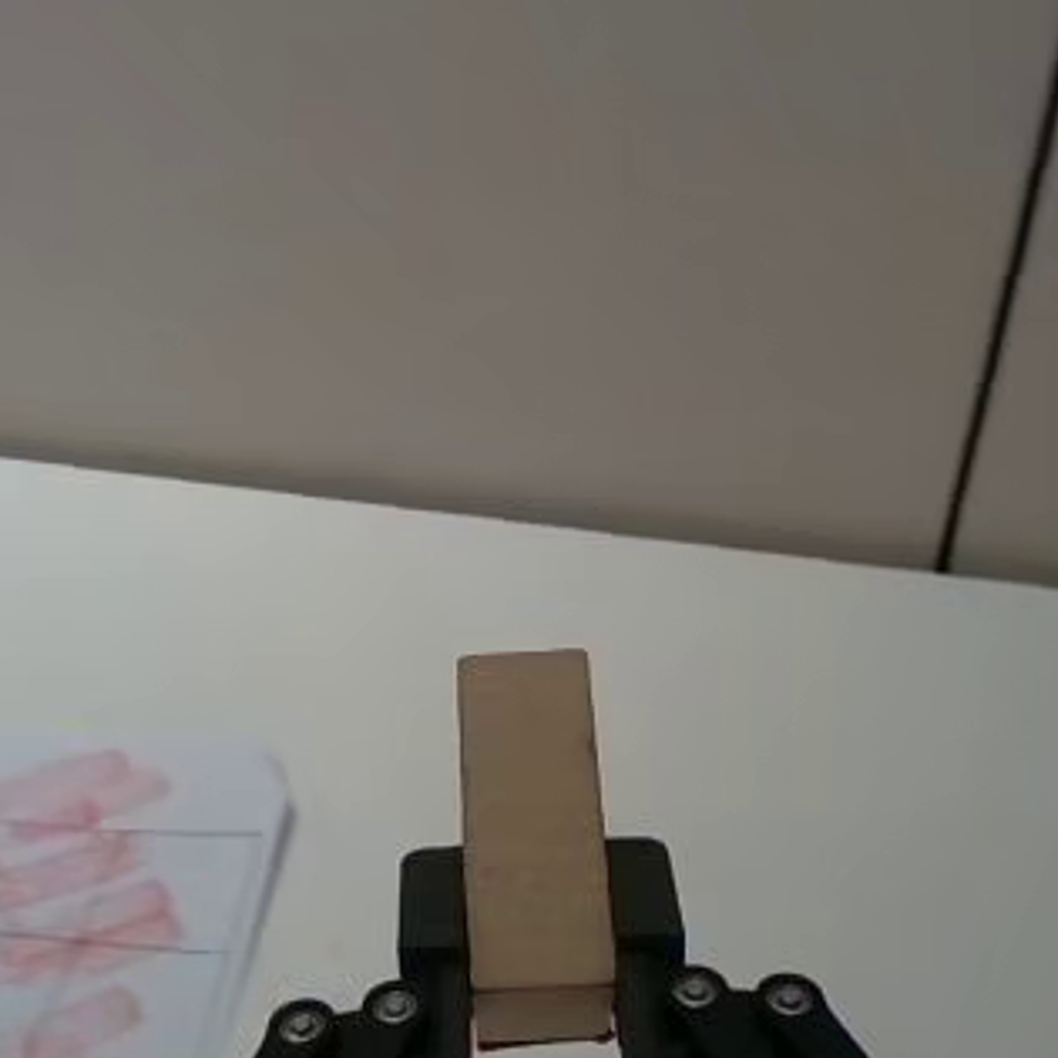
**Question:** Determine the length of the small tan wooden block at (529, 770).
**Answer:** about 5 cm

